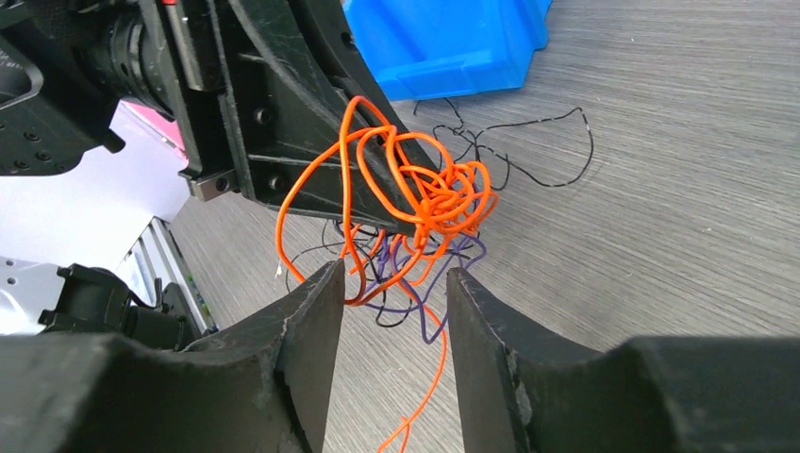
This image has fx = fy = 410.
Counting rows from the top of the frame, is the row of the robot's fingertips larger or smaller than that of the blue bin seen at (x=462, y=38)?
Larger.
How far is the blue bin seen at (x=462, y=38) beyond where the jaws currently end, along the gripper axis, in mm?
Around 347 mm.
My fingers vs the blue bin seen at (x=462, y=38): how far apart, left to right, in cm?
6.6 cm right.
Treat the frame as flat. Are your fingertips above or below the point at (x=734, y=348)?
Above.
